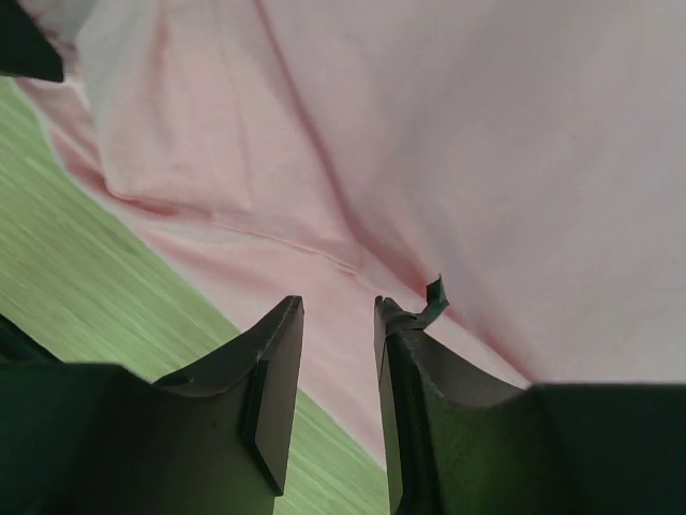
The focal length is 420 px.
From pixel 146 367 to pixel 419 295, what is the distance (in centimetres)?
18.8

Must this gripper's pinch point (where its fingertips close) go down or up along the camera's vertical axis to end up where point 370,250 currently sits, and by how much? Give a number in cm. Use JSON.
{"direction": "up", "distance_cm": 2.1}

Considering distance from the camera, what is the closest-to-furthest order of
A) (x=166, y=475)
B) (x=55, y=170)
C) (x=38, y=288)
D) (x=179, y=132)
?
(x=166, y=475)
(x=179, y=132)
(x=55, y=170)
(x=38, y=288)

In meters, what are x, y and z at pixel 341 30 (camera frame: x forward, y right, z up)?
(0.188, -0.001, 0.102)

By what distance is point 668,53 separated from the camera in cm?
16.4

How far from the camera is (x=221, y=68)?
0.20 meters

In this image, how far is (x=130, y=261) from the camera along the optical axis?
253 mm

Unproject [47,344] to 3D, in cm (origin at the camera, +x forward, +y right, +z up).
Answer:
(29.1, -20.8, -6.1)

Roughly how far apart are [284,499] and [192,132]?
244 mm

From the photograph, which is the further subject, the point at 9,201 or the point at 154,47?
the point at 9,201

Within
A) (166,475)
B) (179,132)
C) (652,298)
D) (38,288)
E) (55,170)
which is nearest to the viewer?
(166,475)

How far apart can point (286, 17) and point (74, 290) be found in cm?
21.3

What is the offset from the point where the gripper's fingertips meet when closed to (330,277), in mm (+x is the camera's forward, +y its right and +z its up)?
(77, -5, 7)

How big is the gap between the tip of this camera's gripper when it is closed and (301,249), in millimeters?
81

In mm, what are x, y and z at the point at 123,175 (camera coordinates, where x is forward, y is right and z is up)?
(229, -121, 45)

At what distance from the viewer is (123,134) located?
0.740 feet

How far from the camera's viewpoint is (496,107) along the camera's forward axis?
0.602 feet

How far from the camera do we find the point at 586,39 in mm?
168

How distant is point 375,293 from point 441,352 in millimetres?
126

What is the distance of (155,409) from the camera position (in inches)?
1.70

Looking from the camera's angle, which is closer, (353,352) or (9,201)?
(353,352)

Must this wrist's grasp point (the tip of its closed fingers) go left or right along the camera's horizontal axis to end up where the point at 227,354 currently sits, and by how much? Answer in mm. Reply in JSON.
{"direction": "left", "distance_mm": 23}

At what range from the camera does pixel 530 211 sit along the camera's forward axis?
19.3cm

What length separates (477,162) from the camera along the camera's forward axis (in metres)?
0.19

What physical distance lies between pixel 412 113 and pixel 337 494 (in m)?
0.24

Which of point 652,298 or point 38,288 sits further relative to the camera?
point 38,288

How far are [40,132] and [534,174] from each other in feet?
0.88
